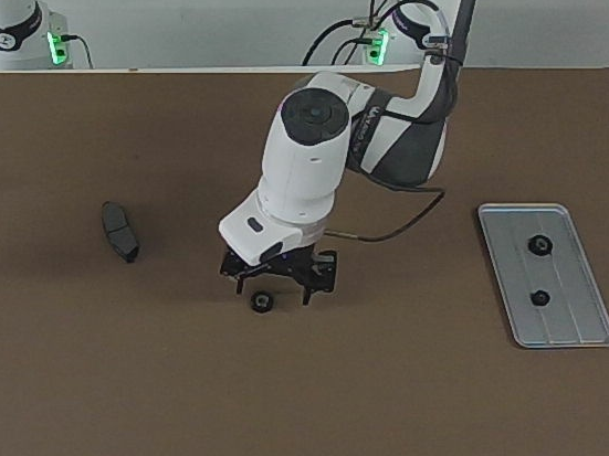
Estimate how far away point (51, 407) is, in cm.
87.6
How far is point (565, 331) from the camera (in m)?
0.94
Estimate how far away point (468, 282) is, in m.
0.99
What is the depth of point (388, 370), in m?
0.92
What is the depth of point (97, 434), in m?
0.86
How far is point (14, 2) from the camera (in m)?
1.24
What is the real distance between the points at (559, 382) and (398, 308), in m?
0.23
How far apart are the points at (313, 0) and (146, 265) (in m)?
1.20
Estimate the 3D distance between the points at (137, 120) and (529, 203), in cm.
65.5
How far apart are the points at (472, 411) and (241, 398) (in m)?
0.30
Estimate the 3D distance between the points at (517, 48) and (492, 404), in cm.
151.9
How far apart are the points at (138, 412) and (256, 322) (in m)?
0.20
